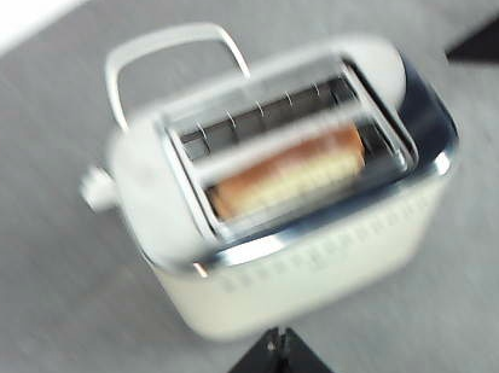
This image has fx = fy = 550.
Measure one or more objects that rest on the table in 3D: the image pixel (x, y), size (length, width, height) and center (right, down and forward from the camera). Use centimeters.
1. white toaster: [259, 198], [32.7, 20.2, 20.6], [-0.7, 1.4, 48.5] cm

